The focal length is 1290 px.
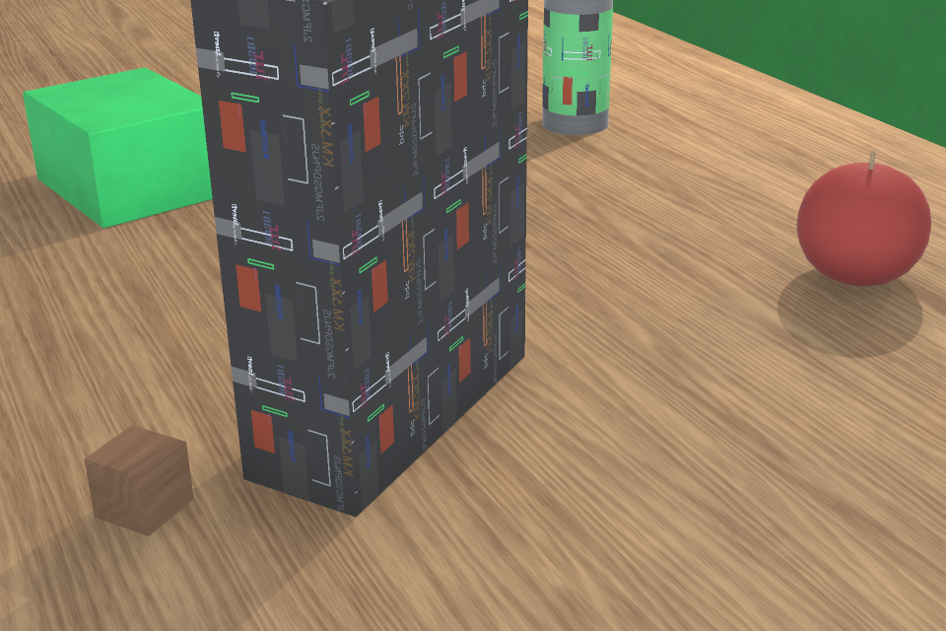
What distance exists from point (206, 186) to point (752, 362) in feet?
1.258

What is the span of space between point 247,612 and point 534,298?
0.940 ft

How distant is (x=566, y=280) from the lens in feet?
2.417

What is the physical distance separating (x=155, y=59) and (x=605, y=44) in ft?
1.412

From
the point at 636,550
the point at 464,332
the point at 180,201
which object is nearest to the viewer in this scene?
the point at 636,550

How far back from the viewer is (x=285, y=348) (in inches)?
20.34

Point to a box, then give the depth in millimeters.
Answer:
(120, 145), 795 millimeters

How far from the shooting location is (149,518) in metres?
0.526

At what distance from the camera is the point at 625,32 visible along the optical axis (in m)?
1.205

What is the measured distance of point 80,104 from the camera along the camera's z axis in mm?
831

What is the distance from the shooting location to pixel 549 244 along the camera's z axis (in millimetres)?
782

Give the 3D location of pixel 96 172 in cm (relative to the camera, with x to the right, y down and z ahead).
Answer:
(-23.0, -8.8, 79.2)

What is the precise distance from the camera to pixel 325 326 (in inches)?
19.72

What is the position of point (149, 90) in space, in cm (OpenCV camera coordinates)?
(-21.4, -14.9, 85.6)

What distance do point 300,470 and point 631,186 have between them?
0.396 meters

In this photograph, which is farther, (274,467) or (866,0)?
(866,0)

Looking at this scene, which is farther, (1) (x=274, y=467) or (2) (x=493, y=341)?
(2) (x=493, y=341)

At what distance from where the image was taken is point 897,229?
2.251ft
